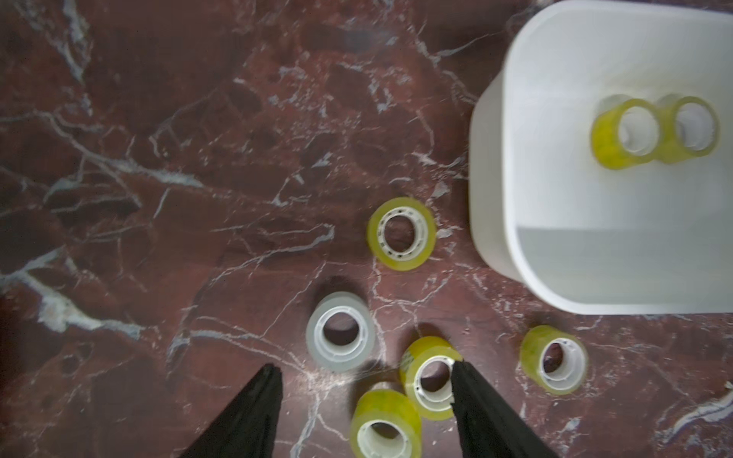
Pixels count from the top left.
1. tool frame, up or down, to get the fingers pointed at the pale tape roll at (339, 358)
down
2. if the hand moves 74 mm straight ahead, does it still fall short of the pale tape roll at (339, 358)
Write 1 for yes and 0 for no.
0
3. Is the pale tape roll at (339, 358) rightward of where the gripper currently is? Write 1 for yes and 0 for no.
0
